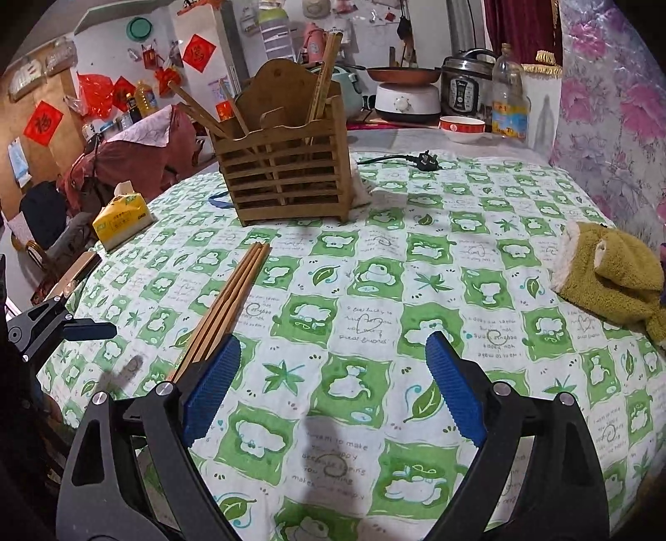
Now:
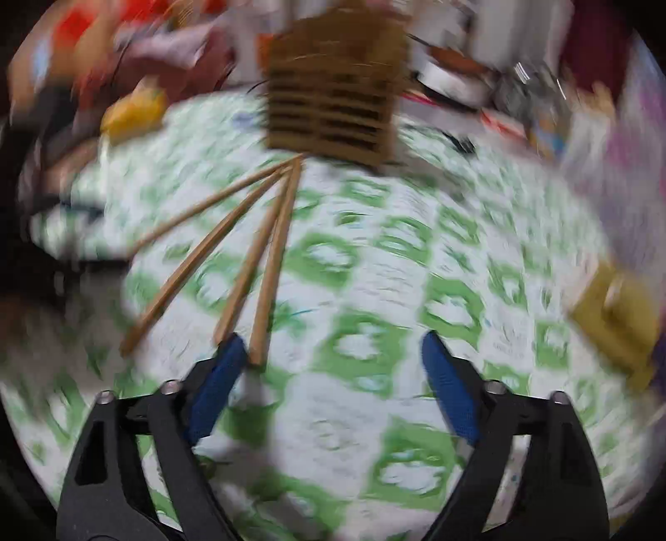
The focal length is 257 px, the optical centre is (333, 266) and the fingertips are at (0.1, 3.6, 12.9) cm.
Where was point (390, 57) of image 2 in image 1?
[326, 111]
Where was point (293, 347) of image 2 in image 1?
[293, 398]
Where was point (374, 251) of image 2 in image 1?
[351, 299]
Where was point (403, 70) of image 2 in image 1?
[343, 116]
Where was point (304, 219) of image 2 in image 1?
[286, 286]
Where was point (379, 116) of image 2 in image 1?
[334, 169]
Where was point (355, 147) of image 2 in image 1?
[319, 203]
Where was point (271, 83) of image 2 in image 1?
[227, 166]
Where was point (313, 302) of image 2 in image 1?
[304, 357]
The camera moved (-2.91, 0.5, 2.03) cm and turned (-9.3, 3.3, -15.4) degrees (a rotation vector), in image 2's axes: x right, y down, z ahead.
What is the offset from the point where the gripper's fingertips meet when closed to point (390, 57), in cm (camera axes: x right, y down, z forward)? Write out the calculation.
Same point in image 1: (326, 111)
Lens distortion: too large to triangulate
Depth by eye ~ 16.4 cm
Right of the camera ~ 5.0 cm
Down from the camera ~ -18.2 cm
Offset = (right, down, depth) - fingertips = (5.0, -18.2, 16.4) - (0.1, 3.6, 12.9) = (4.9, -21.8, 3.5) cm
Would the fingertips close on that exact spot? no
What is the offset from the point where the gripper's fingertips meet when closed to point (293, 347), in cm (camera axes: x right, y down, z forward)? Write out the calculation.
Same point in image 1: (293, 398)
Lens distortion: too large to triangulate
Depth by eye ~ 12.6 cm
Right of the camera ~ -2.1 cm
Down from the camera ~ 4.2 cm
Offset = (right, down, depth) - fingertips = (-2.1, 4.2, 12.6) - (0.1, 3.6, 12.9) = (-2.2, 0.6, -0.3) cm
Would the fingertips close on that exact spot? maybe
